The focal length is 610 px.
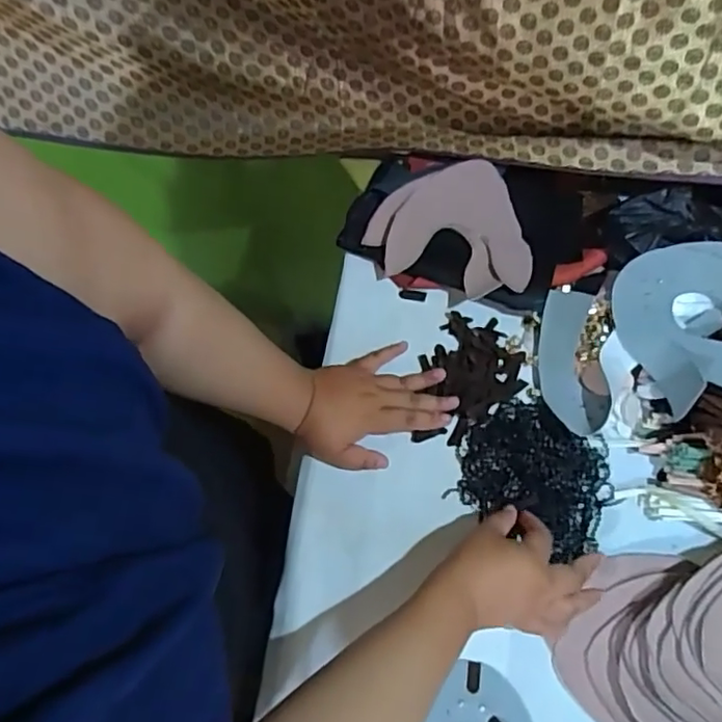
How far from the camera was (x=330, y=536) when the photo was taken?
0.606m

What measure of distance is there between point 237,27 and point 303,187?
0.385 metres

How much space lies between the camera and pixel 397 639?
1.498 feet

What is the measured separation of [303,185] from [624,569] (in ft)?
2.627

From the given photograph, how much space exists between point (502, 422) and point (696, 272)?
25.7 centimetres

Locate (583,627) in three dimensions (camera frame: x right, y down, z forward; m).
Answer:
(0.211, 0.253, 0.579)

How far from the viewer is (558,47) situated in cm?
59.5

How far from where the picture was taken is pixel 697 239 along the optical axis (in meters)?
0.650

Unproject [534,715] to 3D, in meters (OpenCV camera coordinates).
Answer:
(0.157, 0.322, 0.554)

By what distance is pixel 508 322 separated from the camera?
0.694 m

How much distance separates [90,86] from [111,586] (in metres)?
0.737

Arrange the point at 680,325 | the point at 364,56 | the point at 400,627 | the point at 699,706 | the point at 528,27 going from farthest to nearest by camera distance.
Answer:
the point at 364,56, the point at 680,325, the point at 528,27, the point at 699,706, the point at 400,627

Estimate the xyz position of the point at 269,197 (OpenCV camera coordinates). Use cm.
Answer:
(-17.0, -30.2, 111.7)

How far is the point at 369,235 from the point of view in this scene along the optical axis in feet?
2.281

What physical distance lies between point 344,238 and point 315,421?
23.5cm

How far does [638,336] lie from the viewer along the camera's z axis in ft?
2.169

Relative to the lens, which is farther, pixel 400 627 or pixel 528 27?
pixel 528 27

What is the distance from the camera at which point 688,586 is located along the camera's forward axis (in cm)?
55.7

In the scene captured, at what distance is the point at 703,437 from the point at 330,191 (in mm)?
736

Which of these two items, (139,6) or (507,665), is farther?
(139,6)

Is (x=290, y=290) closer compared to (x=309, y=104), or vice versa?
(x=309, y=104)

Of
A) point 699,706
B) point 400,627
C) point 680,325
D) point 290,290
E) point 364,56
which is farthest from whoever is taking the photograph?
point 290,290

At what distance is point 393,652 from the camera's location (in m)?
0.447
